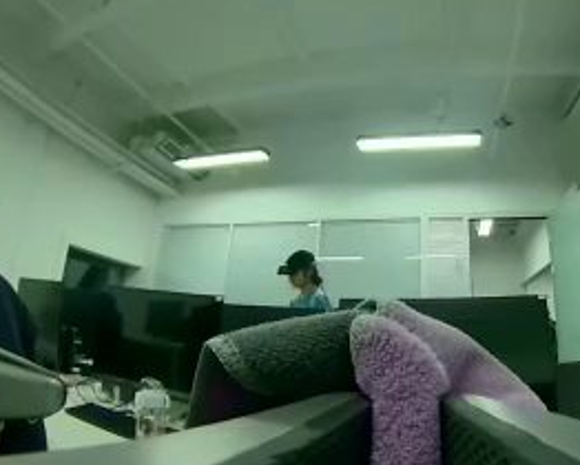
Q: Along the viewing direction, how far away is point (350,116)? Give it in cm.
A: Estimated at 418.9 centimetres.
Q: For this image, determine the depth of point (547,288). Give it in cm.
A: Depth: 299.2 centimetres.
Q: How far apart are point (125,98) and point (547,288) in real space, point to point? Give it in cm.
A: Best guess: 582.6 centimetres.
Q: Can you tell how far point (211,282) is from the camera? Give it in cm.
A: Approximately 475.6 centimetres.
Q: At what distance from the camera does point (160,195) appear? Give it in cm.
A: I'd say 567.9 centimetres.
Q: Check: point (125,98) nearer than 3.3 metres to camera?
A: No.
